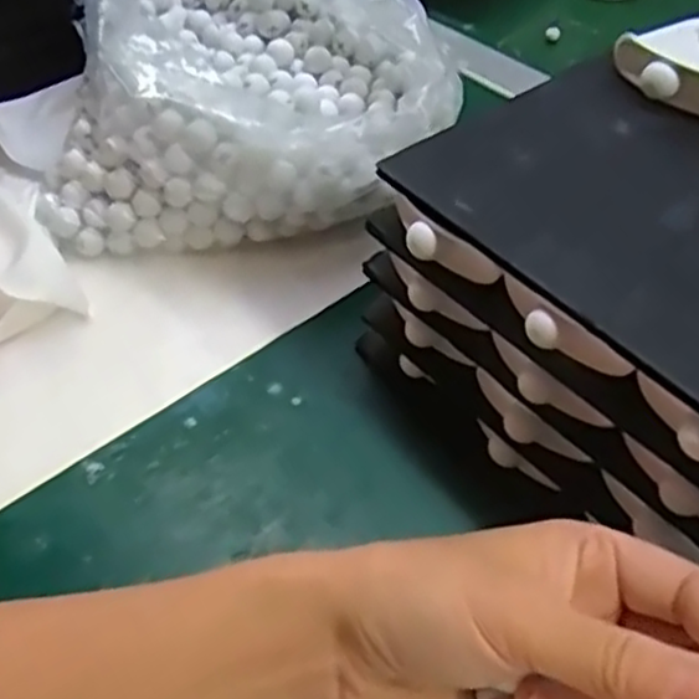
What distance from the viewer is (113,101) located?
0.452m

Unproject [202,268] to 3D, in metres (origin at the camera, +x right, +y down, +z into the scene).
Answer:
(-0.081, -0.045, 0.464)

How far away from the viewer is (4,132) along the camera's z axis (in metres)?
0.532

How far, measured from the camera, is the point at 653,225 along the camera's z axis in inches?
12.84

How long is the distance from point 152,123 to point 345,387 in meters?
0.170

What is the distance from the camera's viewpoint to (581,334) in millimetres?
305

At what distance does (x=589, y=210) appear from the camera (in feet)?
1.082

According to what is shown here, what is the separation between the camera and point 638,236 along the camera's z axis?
0.320 metres

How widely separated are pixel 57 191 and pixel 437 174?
0.225 m

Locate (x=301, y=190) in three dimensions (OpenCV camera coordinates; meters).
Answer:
(-0.025, -0.082, 0.433)

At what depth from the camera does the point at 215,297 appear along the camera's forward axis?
45.2 centimetres

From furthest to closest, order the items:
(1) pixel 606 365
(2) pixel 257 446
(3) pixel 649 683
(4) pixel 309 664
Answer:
(2) pixel 257 446 > (1) pixel 606 365 > (4) pixel 309 664 > (3) pixel 649 683

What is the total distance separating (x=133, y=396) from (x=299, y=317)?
97mm

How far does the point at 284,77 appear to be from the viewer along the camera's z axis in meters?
0.473

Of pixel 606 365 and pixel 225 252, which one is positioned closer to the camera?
pixel 606 365

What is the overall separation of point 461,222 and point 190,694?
186 millimetres

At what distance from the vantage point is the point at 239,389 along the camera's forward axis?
1.343ft

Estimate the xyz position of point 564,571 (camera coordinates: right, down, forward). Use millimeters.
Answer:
(63, 66, 264)

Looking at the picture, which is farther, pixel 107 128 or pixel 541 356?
pixel 107 128

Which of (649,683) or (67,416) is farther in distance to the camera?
(67,416)

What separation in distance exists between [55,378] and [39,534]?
0.267 ft

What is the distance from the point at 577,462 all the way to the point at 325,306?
0.160 metres

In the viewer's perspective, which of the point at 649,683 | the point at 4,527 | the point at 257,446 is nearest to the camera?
the point at 649,683
